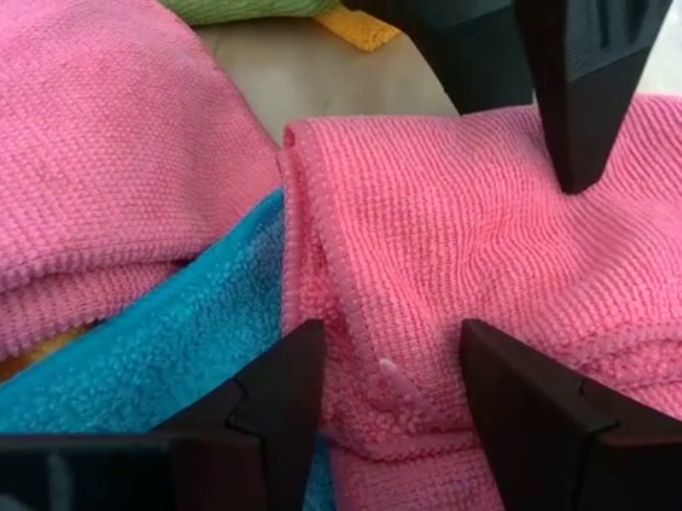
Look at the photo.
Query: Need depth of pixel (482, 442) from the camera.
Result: Around 9.5 cm.
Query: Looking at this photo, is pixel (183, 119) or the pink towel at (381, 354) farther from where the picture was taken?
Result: Pixel (183, 119).
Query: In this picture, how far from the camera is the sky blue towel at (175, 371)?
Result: Around 9.9 cm.
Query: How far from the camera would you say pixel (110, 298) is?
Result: Around 9.3 cm.
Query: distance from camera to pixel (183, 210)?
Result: Around 10.9 cm.
